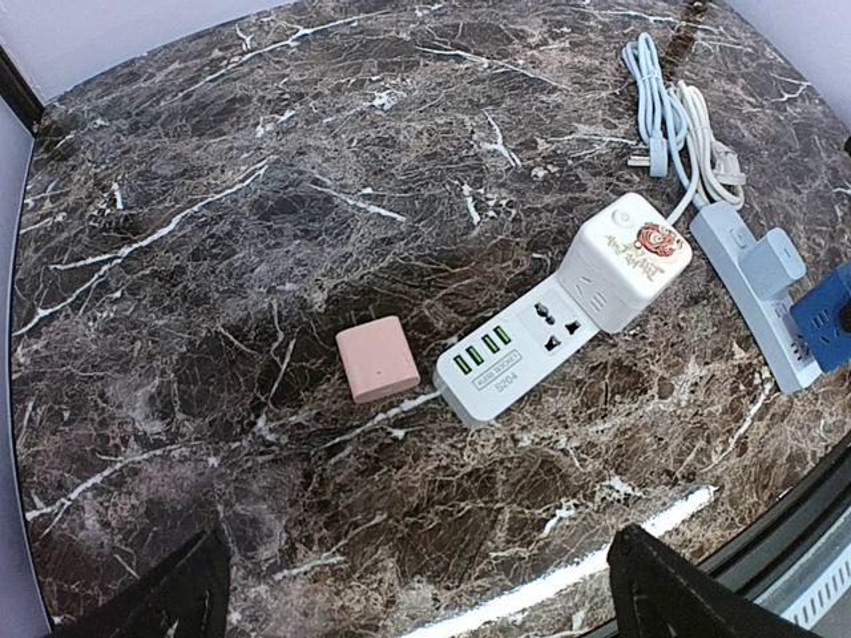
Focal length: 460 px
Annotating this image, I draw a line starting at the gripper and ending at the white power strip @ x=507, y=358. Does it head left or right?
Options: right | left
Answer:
right
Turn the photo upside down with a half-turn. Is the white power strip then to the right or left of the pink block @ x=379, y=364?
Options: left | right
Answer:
left
